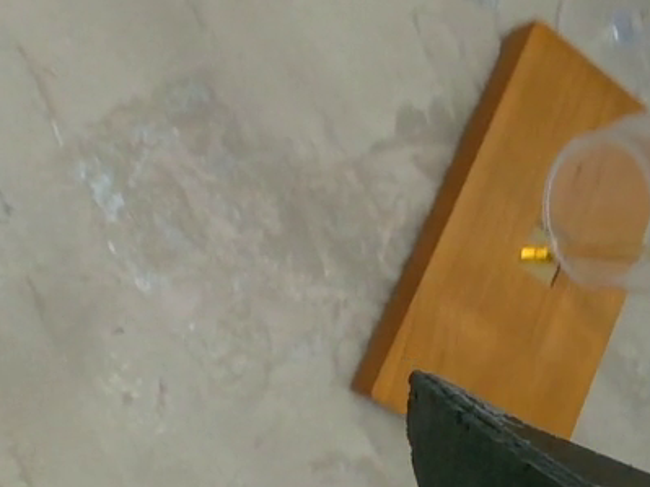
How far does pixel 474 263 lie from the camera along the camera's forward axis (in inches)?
14.22

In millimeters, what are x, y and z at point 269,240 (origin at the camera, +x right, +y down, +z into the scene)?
(-27, -1, 332)

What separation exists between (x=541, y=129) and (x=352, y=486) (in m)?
0.203

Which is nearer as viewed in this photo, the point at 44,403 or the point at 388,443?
the point at 44,403

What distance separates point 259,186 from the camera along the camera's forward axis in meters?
0.331

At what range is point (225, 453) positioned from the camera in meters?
0.318

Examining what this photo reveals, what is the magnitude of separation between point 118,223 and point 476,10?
0.223 metres

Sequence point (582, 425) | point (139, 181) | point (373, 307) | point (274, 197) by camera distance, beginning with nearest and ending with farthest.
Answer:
1. point (139, 181)
2. point (274, 197)
3. point (373, 307)
4. point (582, 425)

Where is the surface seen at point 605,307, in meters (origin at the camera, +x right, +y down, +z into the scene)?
(0.145, 0.034, 0.400)

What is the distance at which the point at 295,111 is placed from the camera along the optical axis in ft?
1.118

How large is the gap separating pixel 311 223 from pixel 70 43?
0.449 feet

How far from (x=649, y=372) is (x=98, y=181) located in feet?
1.104

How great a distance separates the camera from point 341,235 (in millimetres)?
350

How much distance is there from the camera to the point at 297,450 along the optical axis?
335mm

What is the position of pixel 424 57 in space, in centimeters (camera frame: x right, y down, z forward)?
(4.9, -9.4, 37.6)

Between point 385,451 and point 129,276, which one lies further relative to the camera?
point 385,451

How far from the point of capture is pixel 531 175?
379mm

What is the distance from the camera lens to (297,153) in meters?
0.340

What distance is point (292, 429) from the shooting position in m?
0.335

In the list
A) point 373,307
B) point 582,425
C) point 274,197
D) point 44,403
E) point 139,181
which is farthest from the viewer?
point 582,425

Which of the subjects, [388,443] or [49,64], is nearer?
[49,64]

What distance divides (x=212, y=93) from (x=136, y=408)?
145mm

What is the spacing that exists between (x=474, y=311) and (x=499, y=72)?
0.125m
